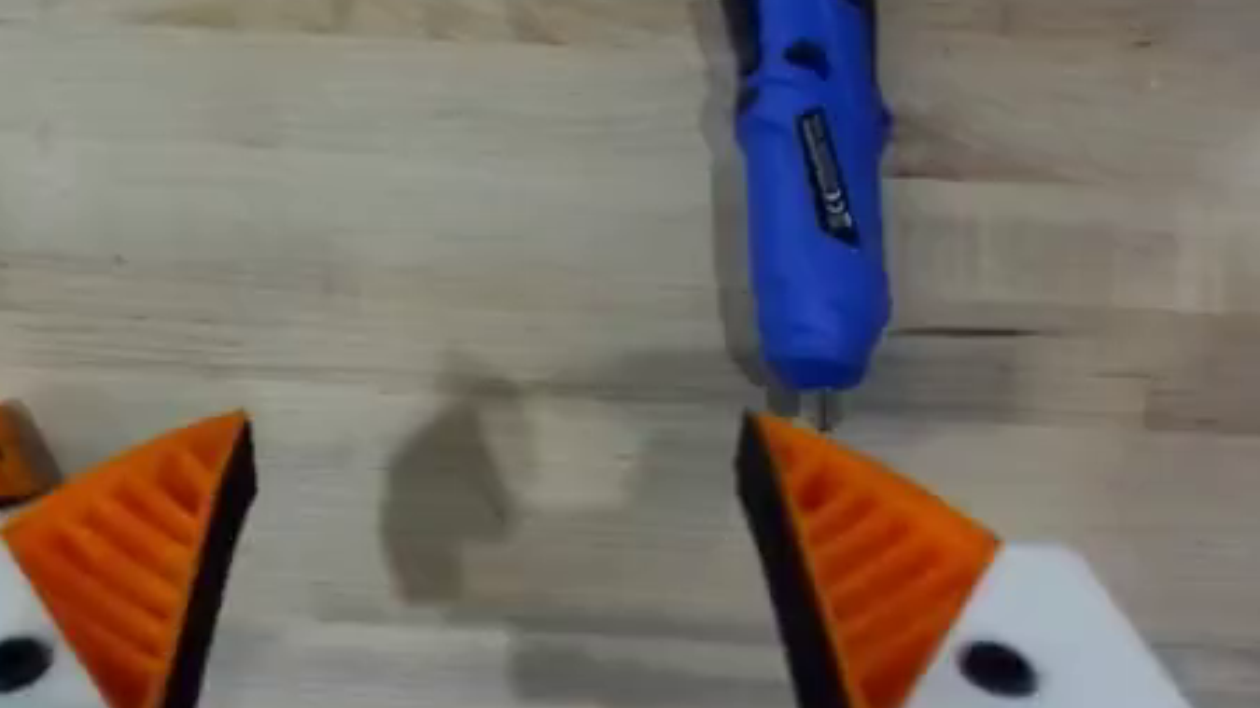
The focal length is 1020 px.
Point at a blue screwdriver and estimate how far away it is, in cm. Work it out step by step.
Location: (799, 4)
Edges: (744, 163), (884, 148)
Size in the image = √((884 - 744)² + (163 - 148)²) = 141 px
Physical size ≈ 4.8 cm
Depth = focal length · physical size / size in the image = 1020 · 4.8 / 141 = 34.7 cm
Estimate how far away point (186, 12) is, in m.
0.403
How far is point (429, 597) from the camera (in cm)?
38.9
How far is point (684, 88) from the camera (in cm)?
39.7
